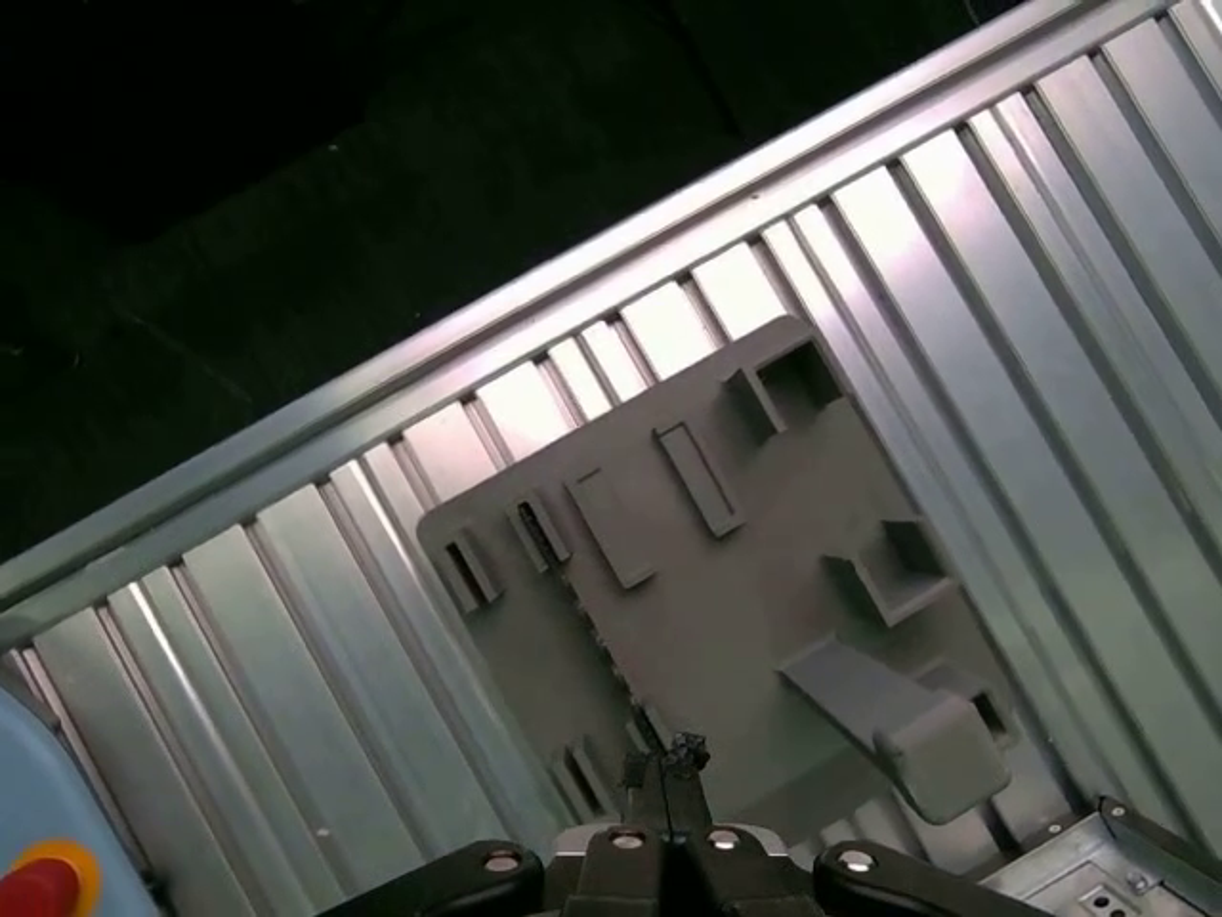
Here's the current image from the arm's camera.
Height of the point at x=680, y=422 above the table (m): 0.019
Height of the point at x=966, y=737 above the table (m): 0.145
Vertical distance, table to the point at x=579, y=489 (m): 0.018
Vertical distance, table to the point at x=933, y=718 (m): 0.142
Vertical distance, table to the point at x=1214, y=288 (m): 0.000
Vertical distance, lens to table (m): 0.361
